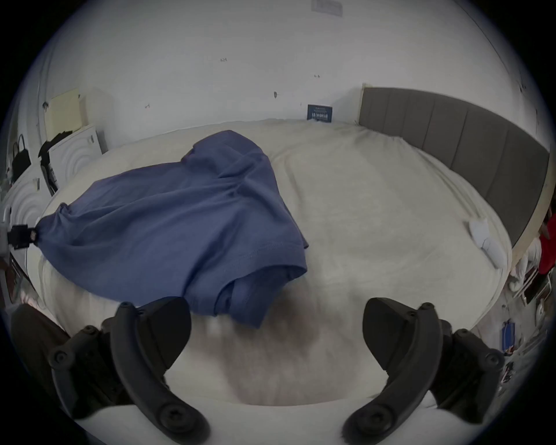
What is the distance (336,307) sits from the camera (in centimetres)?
12.2

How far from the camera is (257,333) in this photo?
0.111m

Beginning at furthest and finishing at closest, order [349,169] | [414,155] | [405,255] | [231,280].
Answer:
1. [414,155]
2. [349,169]
3. [405,255]
4. [231,280]

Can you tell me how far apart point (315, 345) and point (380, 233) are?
0.152 m

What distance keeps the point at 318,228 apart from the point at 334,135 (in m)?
0.474

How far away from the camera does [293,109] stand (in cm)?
95.7

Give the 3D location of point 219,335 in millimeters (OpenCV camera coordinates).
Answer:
(-48, 92, 108)

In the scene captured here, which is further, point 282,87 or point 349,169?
point 282,87

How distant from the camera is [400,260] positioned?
150 mm

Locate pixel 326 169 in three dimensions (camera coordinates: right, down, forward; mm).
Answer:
(98, -109, 312)

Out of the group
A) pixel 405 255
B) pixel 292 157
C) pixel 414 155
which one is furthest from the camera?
pixel 414 155

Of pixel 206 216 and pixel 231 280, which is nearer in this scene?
pixel 231 280

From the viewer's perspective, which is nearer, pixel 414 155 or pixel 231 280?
pixel 231 280

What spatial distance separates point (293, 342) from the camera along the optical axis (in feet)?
0.342

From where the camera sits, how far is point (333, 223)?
0.650 feet

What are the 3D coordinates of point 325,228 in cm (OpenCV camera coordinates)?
(5.6, 0.7, 19.2)

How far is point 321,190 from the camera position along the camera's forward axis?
0.255 metres

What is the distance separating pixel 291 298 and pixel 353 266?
0.231 ft

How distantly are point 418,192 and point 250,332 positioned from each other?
374 mm

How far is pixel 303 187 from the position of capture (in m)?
0.261

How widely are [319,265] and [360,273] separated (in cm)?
4.2

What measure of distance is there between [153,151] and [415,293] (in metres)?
0.770

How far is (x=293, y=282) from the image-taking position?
14.2 cm
